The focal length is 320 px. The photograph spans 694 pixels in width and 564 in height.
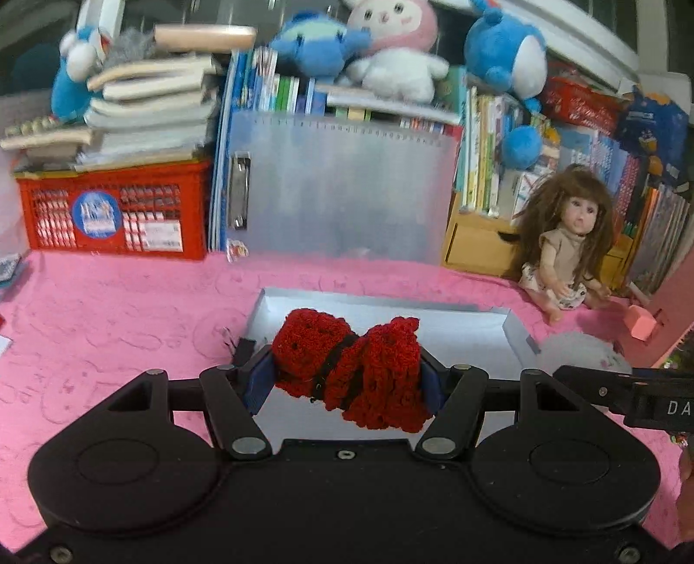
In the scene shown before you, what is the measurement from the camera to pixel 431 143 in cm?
41.7

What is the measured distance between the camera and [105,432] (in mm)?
51

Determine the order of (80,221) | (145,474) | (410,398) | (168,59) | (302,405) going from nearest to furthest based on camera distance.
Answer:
(145,474)
(410,398)
(302,405)
(168,59)
(80,221)

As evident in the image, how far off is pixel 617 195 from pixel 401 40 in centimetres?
56.4

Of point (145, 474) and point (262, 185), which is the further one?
point (262, 185)

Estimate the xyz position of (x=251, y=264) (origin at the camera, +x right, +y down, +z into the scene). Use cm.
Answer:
(-12.8, -1.2, 42.5)

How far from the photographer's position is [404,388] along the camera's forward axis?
0.388 ft

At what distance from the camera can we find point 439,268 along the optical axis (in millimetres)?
478

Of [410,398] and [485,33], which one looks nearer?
[410,398]

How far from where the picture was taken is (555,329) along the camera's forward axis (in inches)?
15.13

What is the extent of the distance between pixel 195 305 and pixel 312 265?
0.170m

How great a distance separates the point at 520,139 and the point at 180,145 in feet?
1.639

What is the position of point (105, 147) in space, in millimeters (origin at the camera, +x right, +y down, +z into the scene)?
(-330, -173, 328)

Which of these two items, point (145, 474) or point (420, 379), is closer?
point (145, 474)

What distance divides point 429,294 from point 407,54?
1.247ft

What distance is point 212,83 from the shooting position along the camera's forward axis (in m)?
0.334

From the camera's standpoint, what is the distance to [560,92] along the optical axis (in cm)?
45.8

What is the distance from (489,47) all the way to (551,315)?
440 mm

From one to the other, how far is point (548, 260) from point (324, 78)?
434mm

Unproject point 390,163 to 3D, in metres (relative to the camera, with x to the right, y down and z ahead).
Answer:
(0.061, -0.151, 0.423)

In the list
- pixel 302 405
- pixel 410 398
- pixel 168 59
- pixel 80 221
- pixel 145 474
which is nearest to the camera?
pixel 145 474

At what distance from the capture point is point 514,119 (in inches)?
18.41

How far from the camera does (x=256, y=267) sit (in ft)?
1.398
